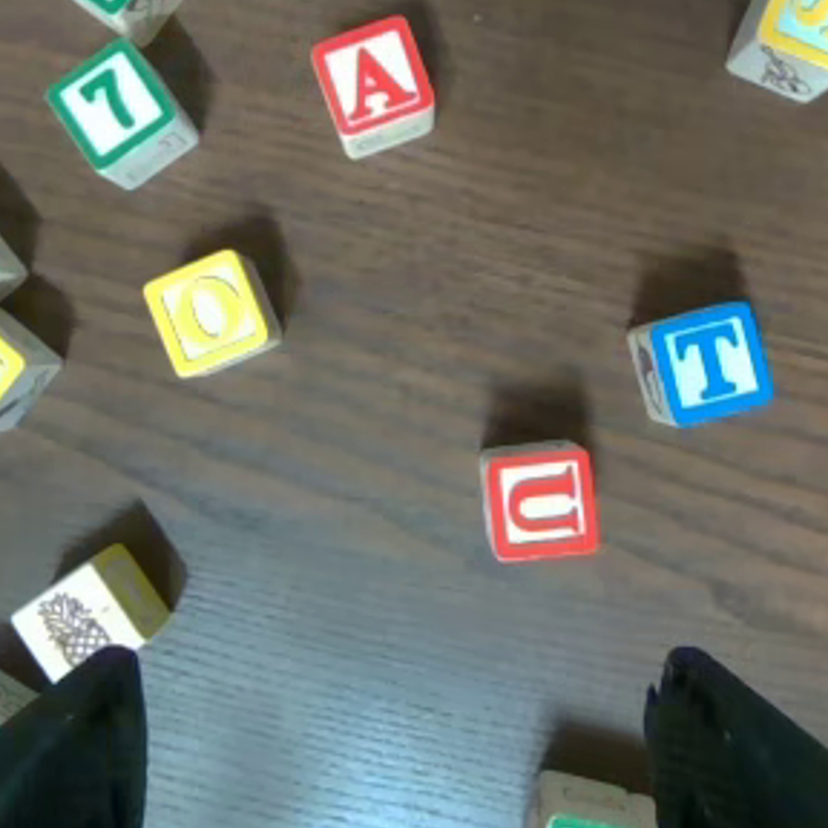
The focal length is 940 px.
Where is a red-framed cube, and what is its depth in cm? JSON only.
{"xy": [366, 64], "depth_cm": 27.1}
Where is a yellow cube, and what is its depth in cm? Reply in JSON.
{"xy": [214, 314], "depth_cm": 27.4}
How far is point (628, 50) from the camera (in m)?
0.298
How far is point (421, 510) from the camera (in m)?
0.302
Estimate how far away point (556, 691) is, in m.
0.301
